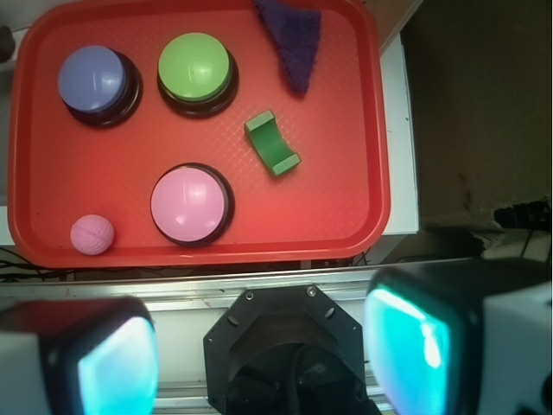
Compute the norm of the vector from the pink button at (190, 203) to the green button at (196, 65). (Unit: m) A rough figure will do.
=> The vector from the pink button at (190, 203) to the green button at (196, 65) has a length of 0.14 metres.
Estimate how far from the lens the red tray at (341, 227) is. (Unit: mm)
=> Measured from the camera, the red tray at (341, 227) is 310 millimetres away.
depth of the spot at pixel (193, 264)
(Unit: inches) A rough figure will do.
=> The distance between the lens and the spot at pixel (193, 264) is 12 inches.
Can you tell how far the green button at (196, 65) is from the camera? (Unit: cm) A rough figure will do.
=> The green button at (196, 65) has a depth from the camera of 28 centimetres.
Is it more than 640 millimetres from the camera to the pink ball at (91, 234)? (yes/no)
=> no
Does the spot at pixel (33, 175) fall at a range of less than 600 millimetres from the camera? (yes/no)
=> yes
